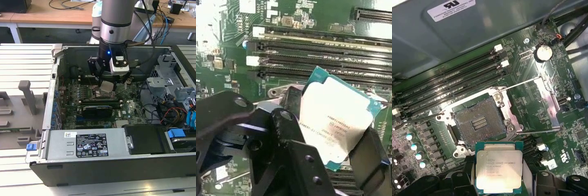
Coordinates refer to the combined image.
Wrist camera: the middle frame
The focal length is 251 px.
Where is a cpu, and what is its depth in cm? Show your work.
Location: (334, 125)
Opposite edges: (301, 96), (360, 139)
Size in the image = sqrt((360 - 301)**2 + (139 - 96)**2) = 73 px
Actual size ~ 4.3 cm
Distance from the camera = focal length * actual size / size in the image = 251 * 4.3 / 73 = 14.8 cm
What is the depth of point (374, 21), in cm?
18.9
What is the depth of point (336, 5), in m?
0.184
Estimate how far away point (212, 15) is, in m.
0.185
